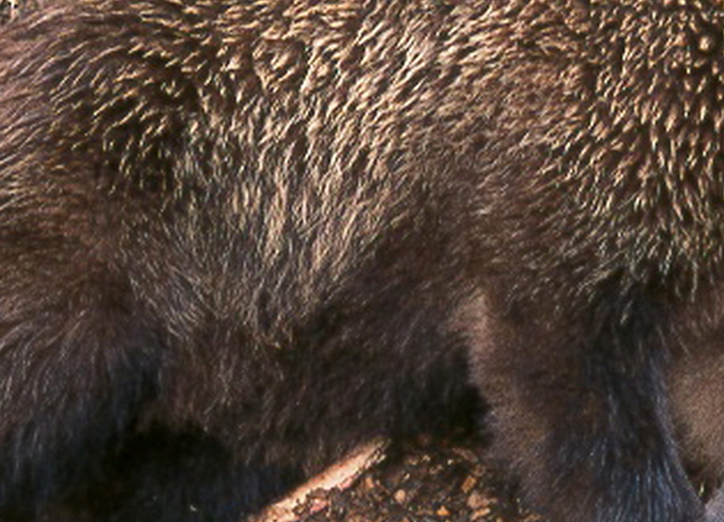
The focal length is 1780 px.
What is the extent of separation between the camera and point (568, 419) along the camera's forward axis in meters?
5.19

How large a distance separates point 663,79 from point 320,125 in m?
1.05

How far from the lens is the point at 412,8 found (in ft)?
18.1

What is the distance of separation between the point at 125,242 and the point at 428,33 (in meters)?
1.13

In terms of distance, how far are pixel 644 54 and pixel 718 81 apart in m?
0.23

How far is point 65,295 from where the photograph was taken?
531 centimetres

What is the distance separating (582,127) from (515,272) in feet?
1.56

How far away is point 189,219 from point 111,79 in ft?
1.61

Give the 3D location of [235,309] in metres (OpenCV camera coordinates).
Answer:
(-0.39, 0.15, 5.57)

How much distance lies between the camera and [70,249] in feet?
17.5

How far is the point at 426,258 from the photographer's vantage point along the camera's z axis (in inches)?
216

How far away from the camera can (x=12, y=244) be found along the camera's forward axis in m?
5.31

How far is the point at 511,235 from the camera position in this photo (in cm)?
528

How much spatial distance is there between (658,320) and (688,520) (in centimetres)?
59

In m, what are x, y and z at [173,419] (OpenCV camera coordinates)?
(-0.60, 0.51, 5.75)

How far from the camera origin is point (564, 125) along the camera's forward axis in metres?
5.30

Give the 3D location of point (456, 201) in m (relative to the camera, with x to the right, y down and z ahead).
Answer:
(0.29, -0.18, 5.41)

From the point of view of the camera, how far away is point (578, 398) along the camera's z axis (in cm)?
519
